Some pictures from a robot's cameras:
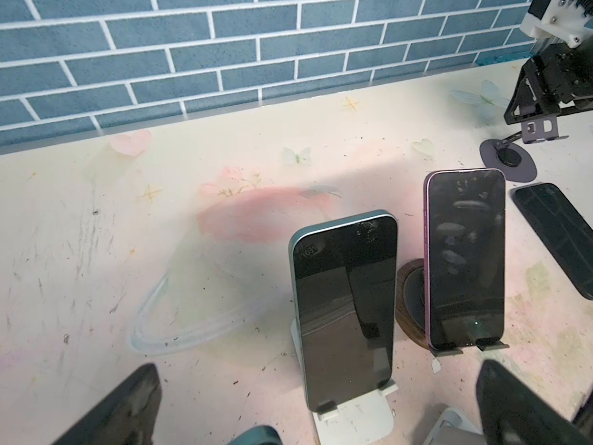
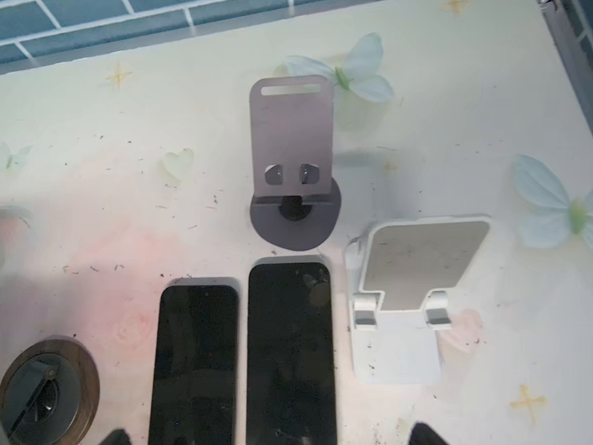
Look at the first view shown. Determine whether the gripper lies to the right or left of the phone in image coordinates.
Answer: left
